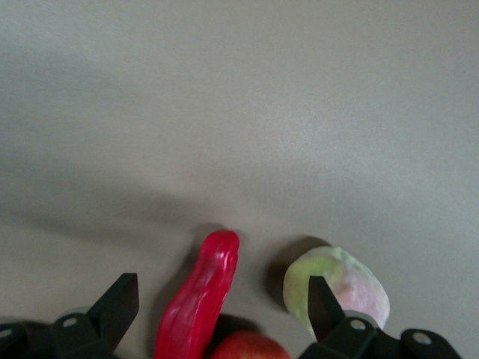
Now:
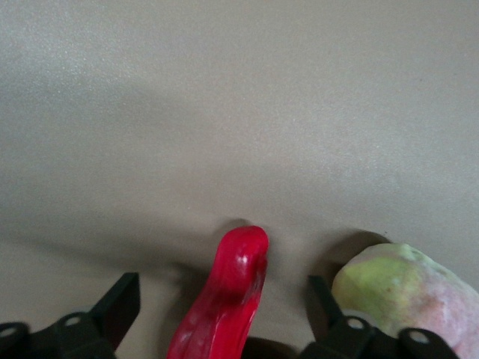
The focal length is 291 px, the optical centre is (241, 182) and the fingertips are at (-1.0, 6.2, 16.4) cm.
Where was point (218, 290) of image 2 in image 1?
[200, 277]
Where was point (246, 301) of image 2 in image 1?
[221, 286]
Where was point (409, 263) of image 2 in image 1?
[336, 261]
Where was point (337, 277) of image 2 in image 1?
[289, 269]
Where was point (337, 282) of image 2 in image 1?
[288, 273]
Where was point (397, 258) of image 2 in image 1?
[329, 257]
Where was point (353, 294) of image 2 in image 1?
[298, 282]
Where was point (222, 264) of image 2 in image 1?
[205, 258]
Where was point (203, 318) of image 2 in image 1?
[189, 296]
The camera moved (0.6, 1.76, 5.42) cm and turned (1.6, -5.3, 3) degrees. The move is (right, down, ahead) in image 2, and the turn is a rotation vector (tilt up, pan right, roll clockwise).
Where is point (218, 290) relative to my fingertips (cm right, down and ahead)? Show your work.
In image 1: (200, 277)
Lens distortion: small, but there's too little parallax to triangulate reliably
Estimated depth ≈ 14.8 cm
Right of the camera = (x − centre x) × depth ÷ focal length = (218 − 241) × 14.8 ÷ 291 = -1.2 cm
Down from the camera = (y − centre y) × depth ÷ focal length = (290 − 182) × 14.8 ÷ 291 = 5.5 cm
From the fingertips = (right, down, depth) − fingertips = (-1.2, 5.5, 14.8) − (-1.0, 6.2, 16.4) = (-0.2, -0.7, -1.6) cm
Would the fingertips close on that exact spot? yes
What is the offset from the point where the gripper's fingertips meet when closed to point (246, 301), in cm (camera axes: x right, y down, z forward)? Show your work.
In image 1: (221, 286)
Lens distortion: small
Corrected for the turn = (221, 286) rotated by (-1.6, 5.3, -3) degrees = (254, 295)
Parallax in x = 254 − 246 = 8 px, too small to triangulate
Estimated depth ≈ 14.8 cm
Right of the camera = (x − centre x) × depth ÷ focal length = (246 − 241) × 14.8 ÷ 291 = 0.3 cm
Down from the camera = (y − centre y) × depth ÷ focal length = (301 − 182) × 14.8 ÷ 291 = 6.1 cm
From the fingertips = (right, down, depth) − fingertips = (0.3, 6.1, 14.8) − (-1.0, 6.2, 16.4) = (1.3, -0.1, -1.6) cm
Would the fingertips close on that exact spot? yes
